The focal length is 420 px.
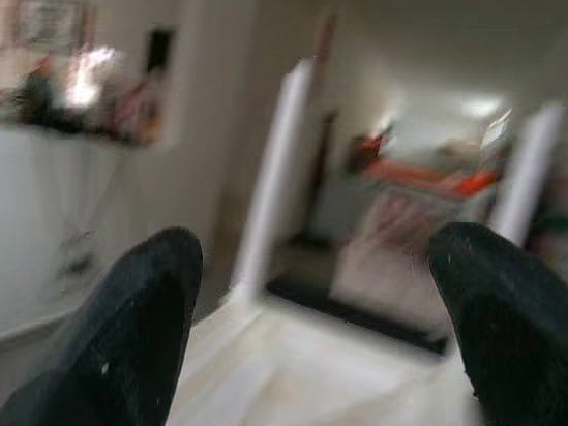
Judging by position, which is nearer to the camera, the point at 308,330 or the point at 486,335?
the point at 486,335

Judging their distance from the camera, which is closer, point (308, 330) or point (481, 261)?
point (481, 261)

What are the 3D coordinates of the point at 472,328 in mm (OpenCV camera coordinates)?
(35, 22, 80)

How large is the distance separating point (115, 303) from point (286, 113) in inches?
28.48

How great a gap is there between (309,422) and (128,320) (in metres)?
0.51

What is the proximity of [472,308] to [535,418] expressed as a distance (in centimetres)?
2.0

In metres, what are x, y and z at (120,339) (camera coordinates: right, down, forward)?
(-0.024, 0.019, 0.063)

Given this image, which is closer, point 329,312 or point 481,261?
point 481,261

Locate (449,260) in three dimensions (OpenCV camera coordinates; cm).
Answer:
(3.5, 1.0, 9.1)

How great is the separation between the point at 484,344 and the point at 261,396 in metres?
0.51

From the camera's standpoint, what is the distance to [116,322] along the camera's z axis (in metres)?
0.06

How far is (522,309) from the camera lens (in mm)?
68

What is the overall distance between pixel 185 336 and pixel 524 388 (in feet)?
0.21

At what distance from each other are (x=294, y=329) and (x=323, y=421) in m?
0.25

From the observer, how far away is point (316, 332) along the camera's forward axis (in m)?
0.77

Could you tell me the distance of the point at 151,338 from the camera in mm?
71

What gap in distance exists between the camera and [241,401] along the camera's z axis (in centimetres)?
52.1

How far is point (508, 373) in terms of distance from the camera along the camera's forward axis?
7.1cm

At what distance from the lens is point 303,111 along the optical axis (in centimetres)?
76.0

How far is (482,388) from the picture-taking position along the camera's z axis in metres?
0.08

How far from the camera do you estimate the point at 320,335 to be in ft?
2.52
